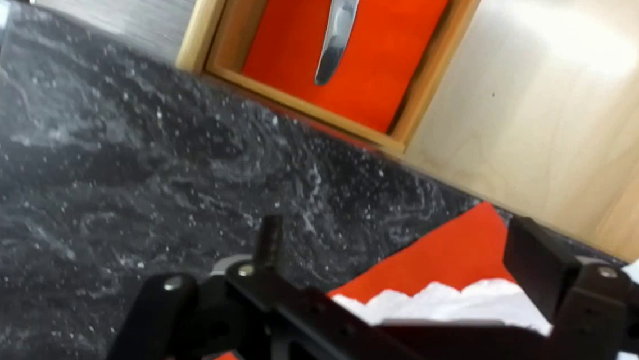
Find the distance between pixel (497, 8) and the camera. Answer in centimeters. 33.4 cm.
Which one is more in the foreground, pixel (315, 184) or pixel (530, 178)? Pixel (315, 184).
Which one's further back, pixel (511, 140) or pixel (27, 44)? Pixel (511, 140).
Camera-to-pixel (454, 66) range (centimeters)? 34.4 cm.
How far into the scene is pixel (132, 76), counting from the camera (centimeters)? 19.9 cm.
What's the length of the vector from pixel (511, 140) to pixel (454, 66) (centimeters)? 8.1 cm.
